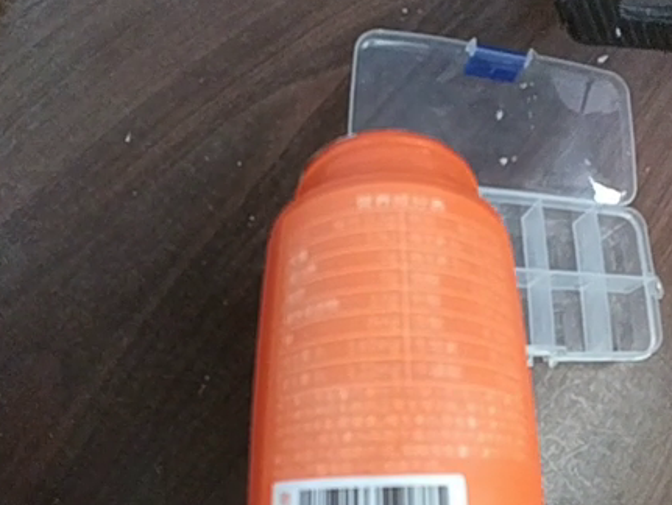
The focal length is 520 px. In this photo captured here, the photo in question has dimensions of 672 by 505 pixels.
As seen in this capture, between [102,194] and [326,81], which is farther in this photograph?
[326,81]

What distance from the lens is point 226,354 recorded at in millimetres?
188

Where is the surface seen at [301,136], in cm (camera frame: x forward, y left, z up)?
(22.3, 1.5, 5.0)

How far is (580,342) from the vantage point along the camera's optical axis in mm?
192

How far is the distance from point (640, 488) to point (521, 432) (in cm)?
15.5

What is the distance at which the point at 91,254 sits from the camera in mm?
200

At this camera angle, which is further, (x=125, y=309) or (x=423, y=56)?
(x=423, y=56)

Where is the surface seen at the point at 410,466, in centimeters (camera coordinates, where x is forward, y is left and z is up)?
(6.4, -0.9, -2.8)

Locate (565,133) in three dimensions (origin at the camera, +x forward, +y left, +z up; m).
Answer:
(0.233, -0.109, 0.060)

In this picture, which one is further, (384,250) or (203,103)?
(203,103)

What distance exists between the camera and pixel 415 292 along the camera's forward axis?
7.8 cm

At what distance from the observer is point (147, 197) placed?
0.209 m

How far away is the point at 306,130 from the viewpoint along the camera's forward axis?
0.224 m

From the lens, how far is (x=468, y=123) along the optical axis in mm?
230

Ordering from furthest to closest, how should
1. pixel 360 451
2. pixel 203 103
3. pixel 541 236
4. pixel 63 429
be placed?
pixel 203 103, pixel 541 236, pixel 63 429, pixel 360 451

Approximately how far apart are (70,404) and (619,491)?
0.721 ft

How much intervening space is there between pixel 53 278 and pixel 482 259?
178mm

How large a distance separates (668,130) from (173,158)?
0.250 m

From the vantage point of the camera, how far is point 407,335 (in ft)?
0.243

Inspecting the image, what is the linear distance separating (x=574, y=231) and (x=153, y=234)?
175 millimetres

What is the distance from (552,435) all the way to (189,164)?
18.4 centimetres

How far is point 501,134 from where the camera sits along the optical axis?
229 mm

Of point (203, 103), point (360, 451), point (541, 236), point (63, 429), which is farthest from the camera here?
point (203, 103)
